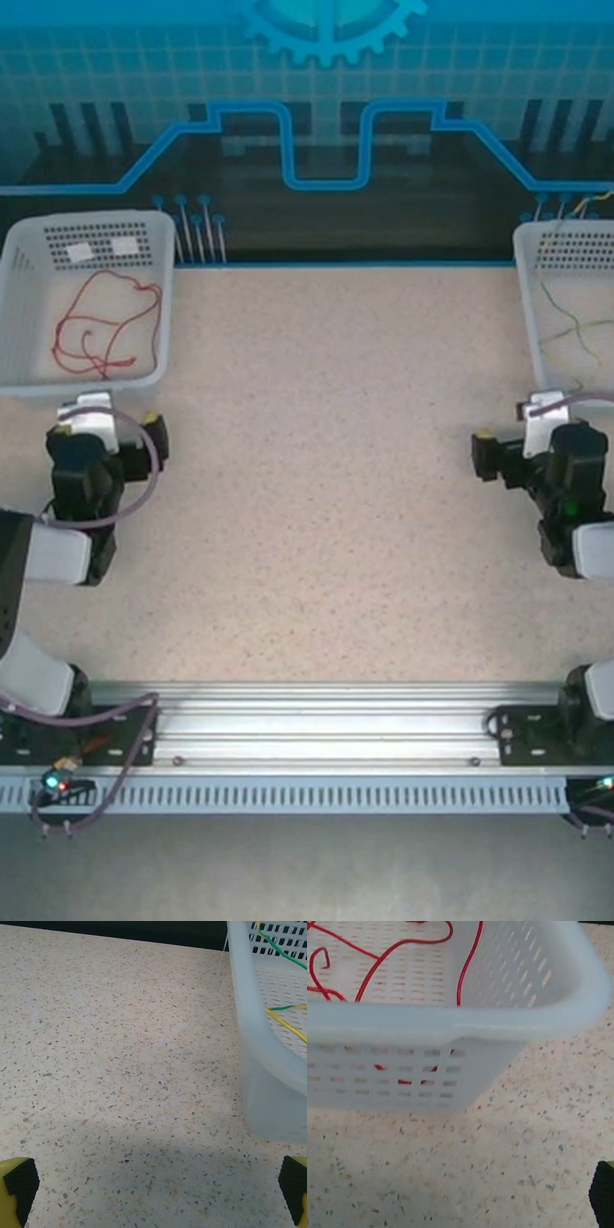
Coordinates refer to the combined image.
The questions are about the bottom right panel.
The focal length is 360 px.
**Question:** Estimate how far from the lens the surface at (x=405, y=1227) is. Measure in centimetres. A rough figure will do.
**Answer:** 17

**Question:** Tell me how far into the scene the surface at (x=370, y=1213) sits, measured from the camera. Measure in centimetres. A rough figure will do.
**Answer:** 17

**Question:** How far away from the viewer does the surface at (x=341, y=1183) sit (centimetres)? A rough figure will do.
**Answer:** 18

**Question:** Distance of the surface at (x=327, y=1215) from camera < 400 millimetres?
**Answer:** Yes

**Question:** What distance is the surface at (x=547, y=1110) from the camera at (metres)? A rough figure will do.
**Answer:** 0.23

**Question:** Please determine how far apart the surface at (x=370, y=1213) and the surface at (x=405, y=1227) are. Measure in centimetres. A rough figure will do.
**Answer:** 2

